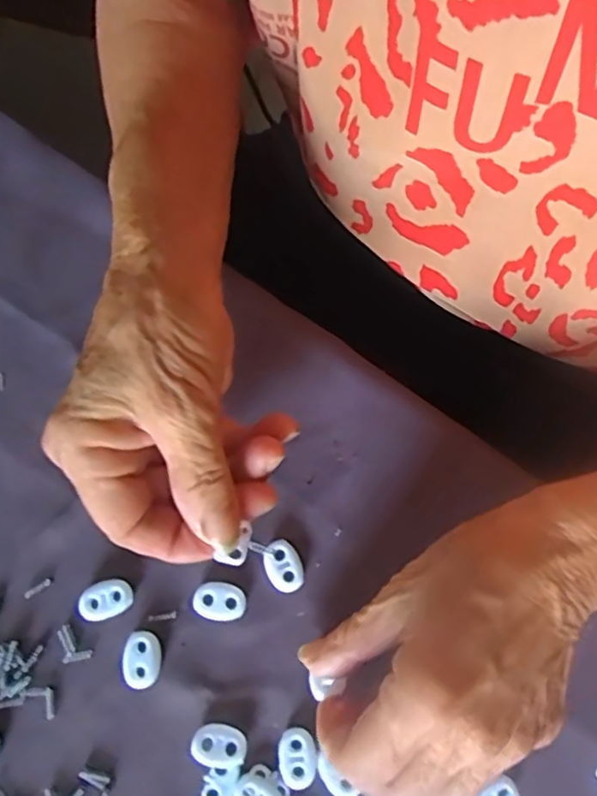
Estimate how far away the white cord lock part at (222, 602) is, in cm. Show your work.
Endpoints: (191, 601), (246, 601)
Actual size: about 2.4 cm
Apparent size = 246 - 191 = 55 px
Focal length: about 620 px
Distance from the camera = focal length * actual size / apparent size = 620 * 2.4 / 55 = 27.1 cm
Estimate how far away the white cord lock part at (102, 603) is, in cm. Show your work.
Endpoints: (78, 613), (131, 587)
Actual size: about 2.6 cm
Apparent size = sqrt((131 - 78)^2 + (613 - 587)^2) = 59 px
Distance from the camera = focal length * actual size / apparent size = 620 * 2.6 / 59 = 27.3 cm
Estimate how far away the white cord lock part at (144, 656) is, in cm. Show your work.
Endpoints: (140, 630), (140, 690)
Actual size: about 2.6 cm
Apparent size = 690 - 630 = 60 px
Distance from the camera = focal length * actual size / apparent size = 620 * 2.6 / 60 = 26.9 cm
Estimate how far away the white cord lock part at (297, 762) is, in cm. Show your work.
Endpoints: (297, 727), (297, 791)
Actual size: about 2.6 cm
Apparent size = 791 - 727 = 64 px
Distance from the camera = focal length * actual size / apparent size = 620 * 2.6 / 64 = 25.2 cm
